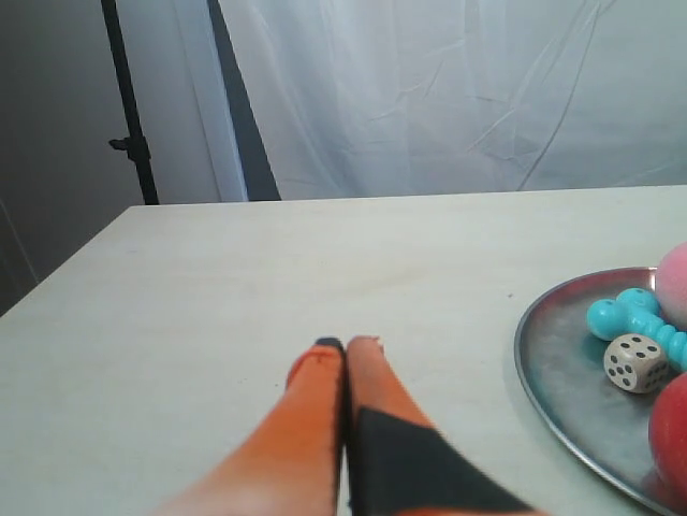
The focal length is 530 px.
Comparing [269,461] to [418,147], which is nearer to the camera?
[269,461]

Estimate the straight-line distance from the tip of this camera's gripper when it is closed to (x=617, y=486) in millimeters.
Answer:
241

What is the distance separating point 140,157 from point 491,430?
2.172 feet

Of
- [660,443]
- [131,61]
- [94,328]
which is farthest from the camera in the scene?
[131,61]

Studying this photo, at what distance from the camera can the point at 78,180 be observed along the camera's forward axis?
1066 millimetres

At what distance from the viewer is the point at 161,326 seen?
48.0 centimetres

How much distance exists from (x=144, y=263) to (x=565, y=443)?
0.457m

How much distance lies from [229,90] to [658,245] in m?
0.688

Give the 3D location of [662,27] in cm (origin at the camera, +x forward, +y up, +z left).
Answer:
(67.9, 26.3, -40.9)

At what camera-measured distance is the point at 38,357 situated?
1.496 ft

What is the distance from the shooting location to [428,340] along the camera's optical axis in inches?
16.91

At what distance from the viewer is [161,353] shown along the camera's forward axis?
0.447m

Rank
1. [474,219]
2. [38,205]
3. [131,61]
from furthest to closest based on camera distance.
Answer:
[38,205], [131,61], [474,219]

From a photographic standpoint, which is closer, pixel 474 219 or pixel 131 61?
pixel 474 219

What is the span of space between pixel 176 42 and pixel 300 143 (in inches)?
10.86

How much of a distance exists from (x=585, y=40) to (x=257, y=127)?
0.485m

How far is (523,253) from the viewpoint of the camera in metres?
0.535

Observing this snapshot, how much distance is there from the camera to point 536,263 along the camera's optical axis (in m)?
0.515

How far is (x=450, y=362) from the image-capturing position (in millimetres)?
403

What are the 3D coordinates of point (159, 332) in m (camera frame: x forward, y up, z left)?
(0.472, -0.088, 0.162)

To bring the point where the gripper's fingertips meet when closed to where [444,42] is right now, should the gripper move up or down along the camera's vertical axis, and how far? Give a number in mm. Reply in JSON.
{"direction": "up", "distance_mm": 295}

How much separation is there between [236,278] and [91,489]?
245 millimetres

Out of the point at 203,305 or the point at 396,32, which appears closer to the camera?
the point at 203,305

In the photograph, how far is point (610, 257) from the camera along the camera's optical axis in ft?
1.686

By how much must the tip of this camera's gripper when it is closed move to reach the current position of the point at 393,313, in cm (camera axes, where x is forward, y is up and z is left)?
(34.5, -3.8, -4.4)

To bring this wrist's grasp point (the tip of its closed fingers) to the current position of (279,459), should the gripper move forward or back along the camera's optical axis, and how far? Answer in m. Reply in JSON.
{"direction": "back", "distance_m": 0.049}

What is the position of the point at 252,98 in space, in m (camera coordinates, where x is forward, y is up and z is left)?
(0.831, 0.213, 0.140)
